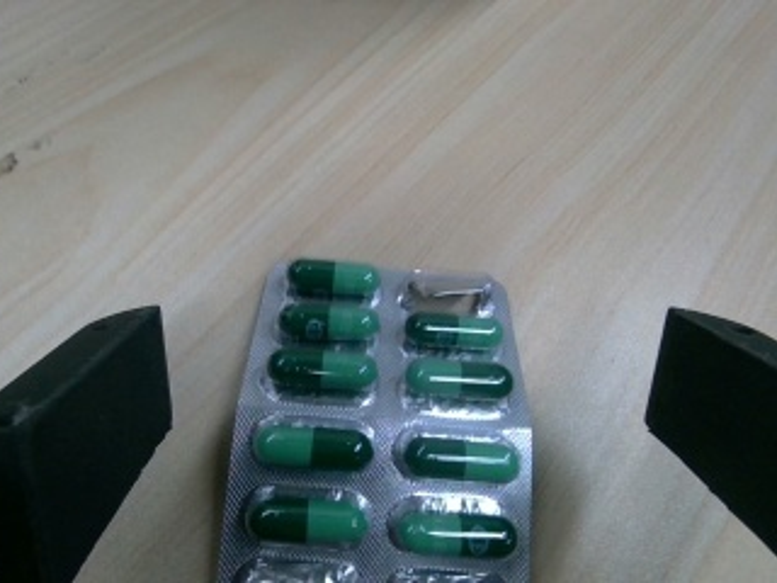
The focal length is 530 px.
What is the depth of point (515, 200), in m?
0.145
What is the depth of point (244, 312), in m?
0.124
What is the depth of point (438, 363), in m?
0.110
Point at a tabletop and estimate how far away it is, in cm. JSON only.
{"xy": [600, 134], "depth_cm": 15.7}
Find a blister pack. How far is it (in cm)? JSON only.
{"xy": [382, 426], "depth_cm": 10.4}
